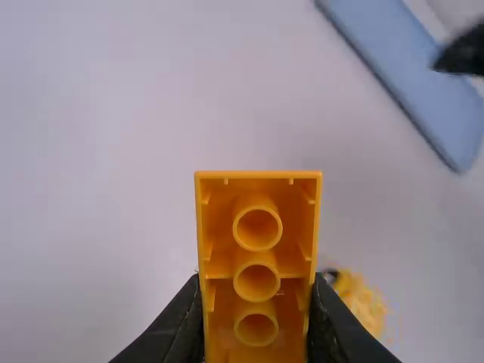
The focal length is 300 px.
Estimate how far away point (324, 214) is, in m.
0.304
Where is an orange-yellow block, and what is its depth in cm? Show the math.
Pixel: (258, 217)
Opposite edges: (199, 266), (315, 266)
Apparent span = 315 − 199 = 116 px
Real span ≈ 3.1 cm
Depth = focal length × real span ÷ apparent span = 300 × 3.1 ÷ 116 = 8.0 cm
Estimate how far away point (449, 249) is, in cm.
38.5
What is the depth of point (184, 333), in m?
0.067
